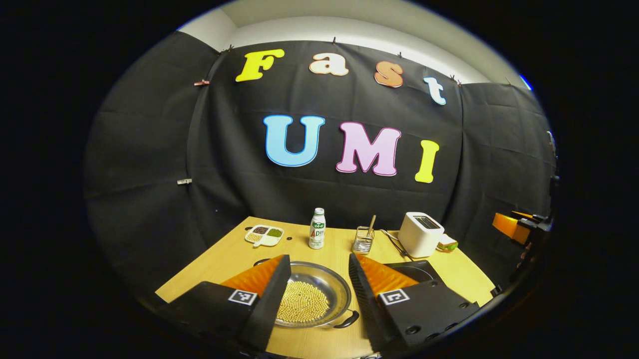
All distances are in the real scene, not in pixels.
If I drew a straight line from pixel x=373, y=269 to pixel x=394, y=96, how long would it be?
1.082 metres
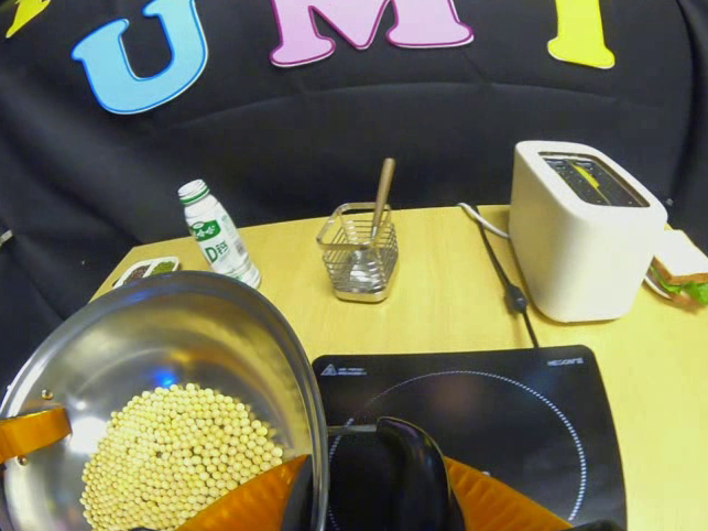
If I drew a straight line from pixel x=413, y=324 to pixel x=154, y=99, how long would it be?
0.747 metres
